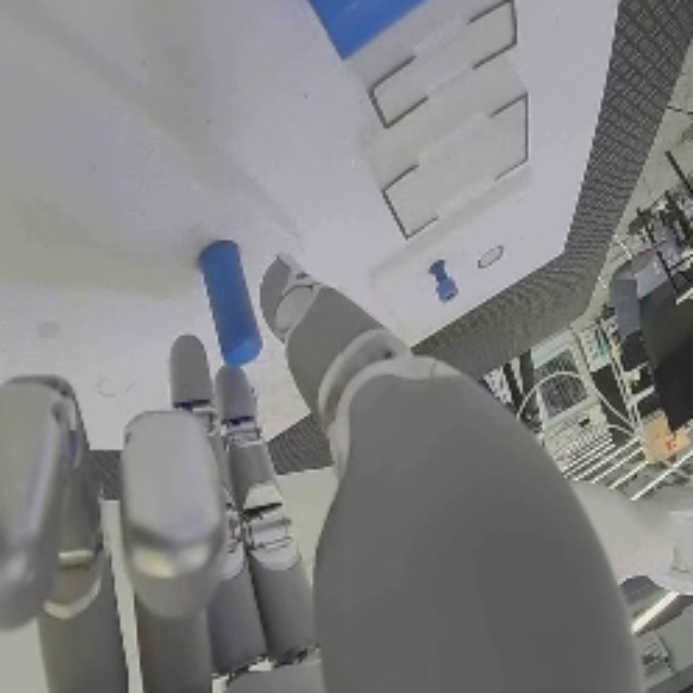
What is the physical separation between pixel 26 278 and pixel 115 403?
108 millimetres

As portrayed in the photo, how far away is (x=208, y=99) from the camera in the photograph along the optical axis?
10.7 cm

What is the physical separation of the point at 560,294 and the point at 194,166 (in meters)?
0.478

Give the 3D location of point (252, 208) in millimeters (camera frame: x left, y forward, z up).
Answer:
(38, 151, 46)

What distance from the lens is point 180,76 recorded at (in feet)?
0.320

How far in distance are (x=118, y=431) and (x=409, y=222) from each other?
0.707 ft

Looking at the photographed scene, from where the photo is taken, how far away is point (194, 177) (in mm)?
127

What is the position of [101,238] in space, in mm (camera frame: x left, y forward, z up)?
(90, 123, 36)

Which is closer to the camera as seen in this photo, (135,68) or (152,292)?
(135,68)

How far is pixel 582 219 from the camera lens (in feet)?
0.963

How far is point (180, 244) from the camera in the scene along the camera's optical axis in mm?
146

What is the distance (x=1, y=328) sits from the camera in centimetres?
12.0

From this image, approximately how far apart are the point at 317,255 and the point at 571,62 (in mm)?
147

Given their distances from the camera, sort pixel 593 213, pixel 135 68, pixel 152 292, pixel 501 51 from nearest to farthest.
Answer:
pixel 135 68 < pixel 501 51 < pixel 152 292 < pixel 593 213

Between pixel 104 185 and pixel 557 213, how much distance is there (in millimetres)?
289

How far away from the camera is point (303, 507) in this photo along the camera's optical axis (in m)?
1.071

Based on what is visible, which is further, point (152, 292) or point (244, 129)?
point (152, 292)

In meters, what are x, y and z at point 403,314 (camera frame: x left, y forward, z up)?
(-0.044, 0.291, 0.020)

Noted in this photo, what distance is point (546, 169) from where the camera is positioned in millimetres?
209

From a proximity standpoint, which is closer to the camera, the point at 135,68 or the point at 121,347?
the point at 135,68

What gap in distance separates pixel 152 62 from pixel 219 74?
0.067 ft

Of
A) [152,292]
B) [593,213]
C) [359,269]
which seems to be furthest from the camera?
[593,213]

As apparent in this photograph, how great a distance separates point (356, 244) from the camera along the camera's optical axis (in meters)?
0.199
